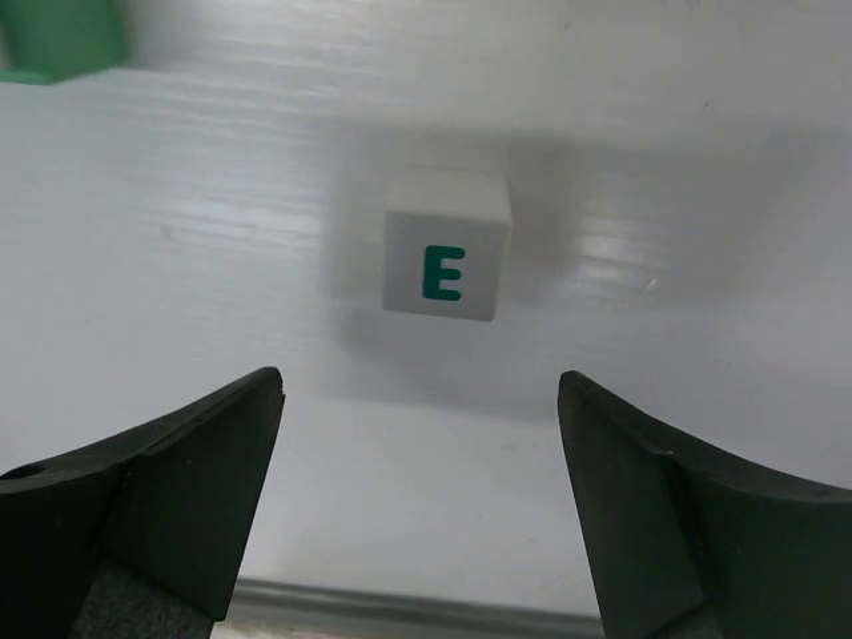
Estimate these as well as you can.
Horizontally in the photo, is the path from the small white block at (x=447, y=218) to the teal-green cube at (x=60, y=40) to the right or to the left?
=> left
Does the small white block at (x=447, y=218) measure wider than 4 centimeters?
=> no
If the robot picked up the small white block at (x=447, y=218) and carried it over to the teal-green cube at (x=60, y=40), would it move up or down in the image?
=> up
